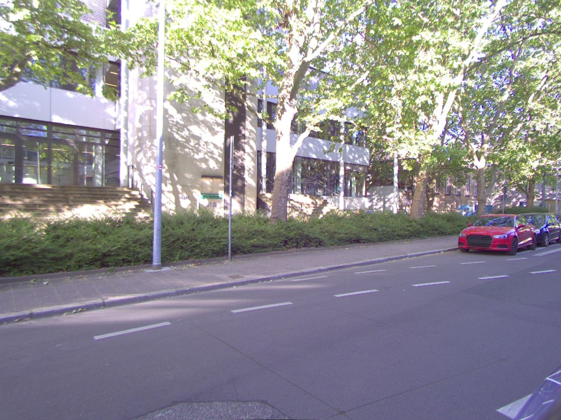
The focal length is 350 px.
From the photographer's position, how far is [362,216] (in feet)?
52.2

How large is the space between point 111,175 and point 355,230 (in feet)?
52.1

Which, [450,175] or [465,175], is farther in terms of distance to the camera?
[465,175]

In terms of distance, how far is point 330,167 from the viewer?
37.2 meters

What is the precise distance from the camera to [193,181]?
683 inches

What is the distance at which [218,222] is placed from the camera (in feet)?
35.8

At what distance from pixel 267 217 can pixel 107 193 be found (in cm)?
760

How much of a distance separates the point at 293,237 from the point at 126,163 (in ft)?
31.8

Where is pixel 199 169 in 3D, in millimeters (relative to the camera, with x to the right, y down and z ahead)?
(-4089, -1996, 17586)

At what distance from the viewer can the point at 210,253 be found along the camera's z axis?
9132 mm

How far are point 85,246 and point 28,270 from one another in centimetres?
106

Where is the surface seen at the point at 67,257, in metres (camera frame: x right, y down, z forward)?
(-4.48, 0.95, 7.29)

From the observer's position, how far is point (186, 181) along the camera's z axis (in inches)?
674

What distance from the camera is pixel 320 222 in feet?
44.1

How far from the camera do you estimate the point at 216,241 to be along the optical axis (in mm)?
9409

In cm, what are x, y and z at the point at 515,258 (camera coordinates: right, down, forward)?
(729, 144, 1086)

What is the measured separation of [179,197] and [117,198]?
290 cm

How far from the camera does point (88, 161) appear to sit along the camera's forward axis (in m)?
22.3

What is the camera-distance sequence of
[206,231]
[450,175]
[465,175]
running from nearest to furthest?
[206,231] < [450,175] < [465,175]

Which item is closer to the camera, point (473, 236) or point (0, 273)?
point (0, 273)

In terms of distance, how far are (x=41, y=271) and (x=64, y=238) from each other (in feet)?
3.61

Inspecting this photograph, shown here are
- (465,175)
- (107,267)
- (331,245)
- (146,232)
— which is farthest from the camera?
(465,175)
